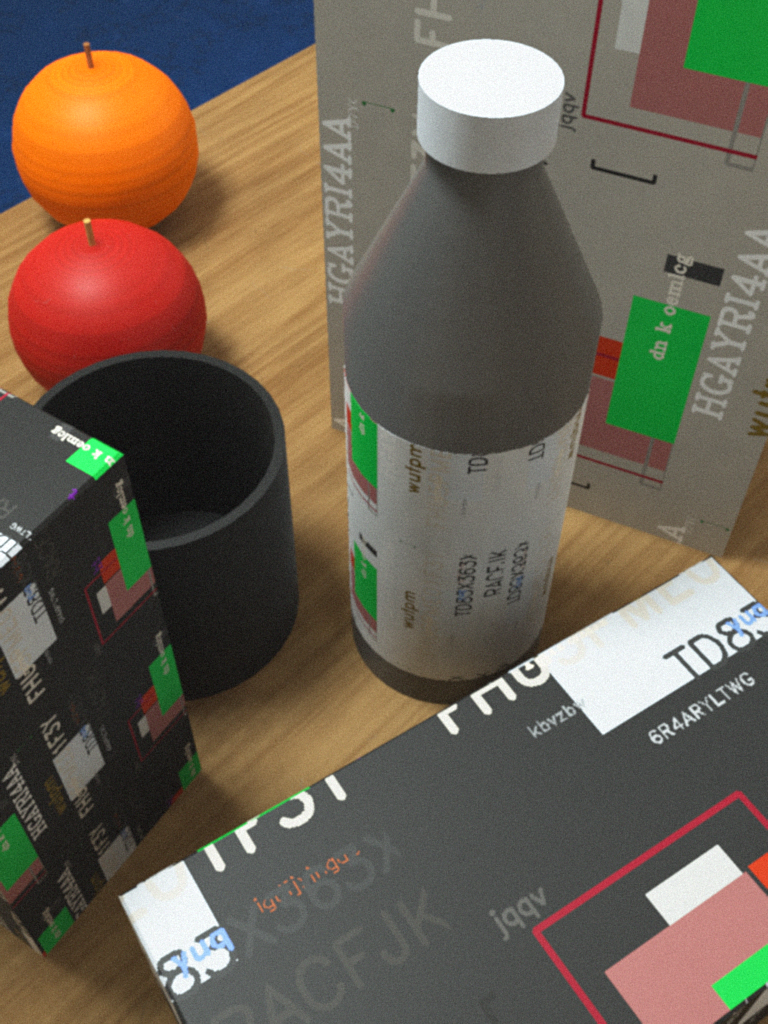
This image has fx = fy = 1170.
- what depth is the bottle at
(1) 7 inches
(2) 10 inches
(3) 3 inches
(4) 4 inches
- 2
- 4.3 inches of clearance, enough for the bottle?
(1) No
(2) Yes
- 2
